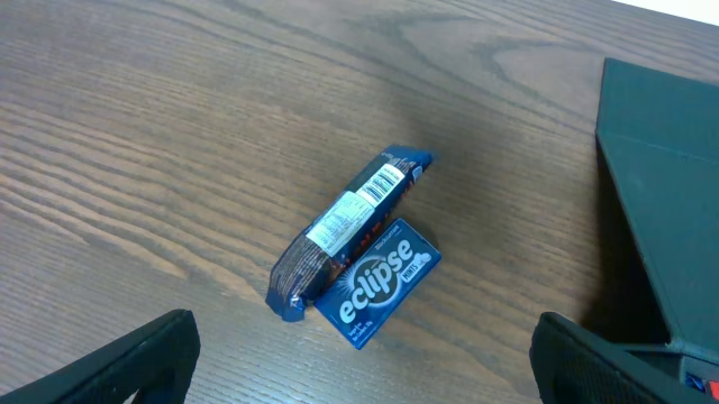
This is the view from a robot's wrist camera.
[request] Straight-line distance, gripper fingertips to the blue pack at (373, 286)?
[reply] around 4.9 in
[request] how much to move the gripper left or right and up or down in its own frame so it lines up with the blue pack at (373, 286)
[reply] right 0.3 in, then down 2.7 in
